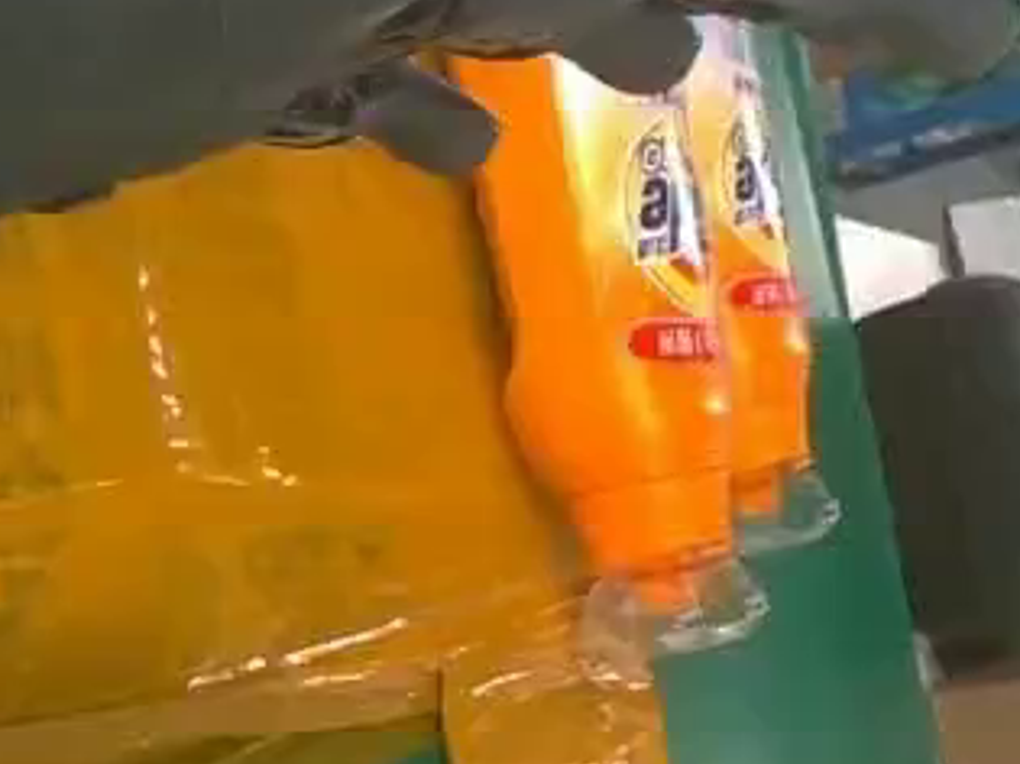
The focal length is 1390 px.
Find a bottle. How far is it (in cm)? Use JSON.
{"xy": [584, 186], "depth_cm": 44.2}
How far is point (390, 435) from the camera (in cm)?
41.3
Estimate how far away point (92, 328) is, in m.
0.319
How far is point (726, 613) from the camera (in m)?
0.457
